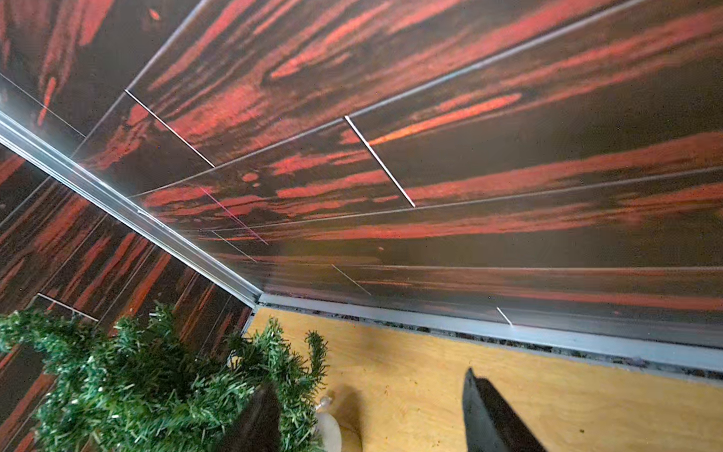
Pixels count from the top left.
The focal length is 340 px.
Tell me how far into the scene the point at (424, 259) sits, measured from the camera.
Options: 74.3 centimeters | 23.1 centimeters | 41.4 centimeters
41.4 centimeters
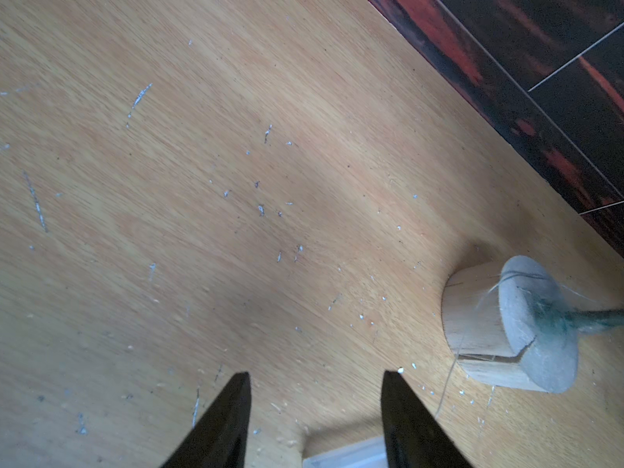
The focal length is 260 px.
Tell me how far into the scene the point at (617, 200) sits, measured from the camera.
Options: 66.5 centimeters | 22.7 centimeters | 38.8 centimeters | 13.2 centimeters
38.8 centimeters
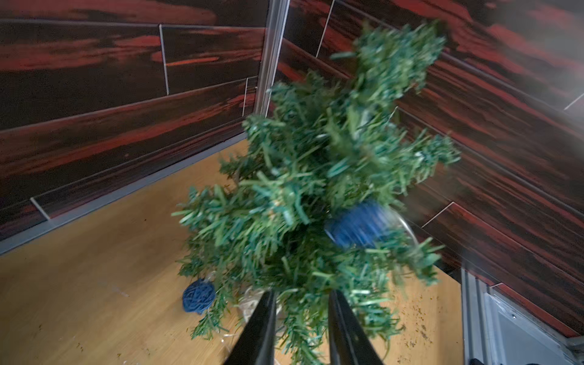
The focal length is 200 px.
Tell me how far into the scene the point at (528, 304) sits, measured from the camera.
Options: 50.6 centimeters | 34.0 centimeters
50.6 centimeters
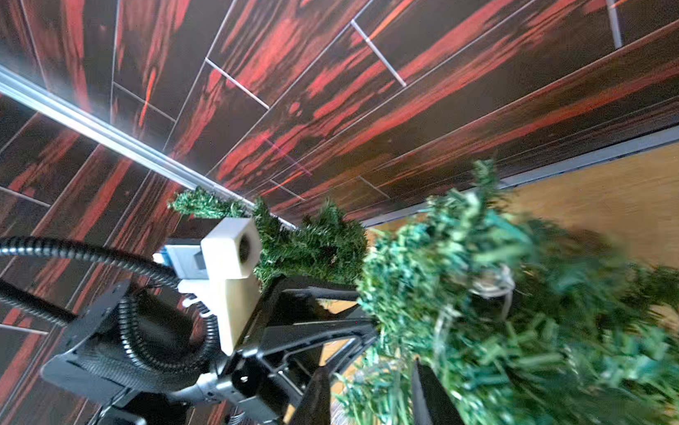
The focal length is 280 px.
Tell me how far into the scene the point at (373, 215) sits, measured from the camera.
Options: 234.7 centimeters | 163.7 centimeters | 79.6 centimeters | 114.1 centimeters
79.6 centimeters
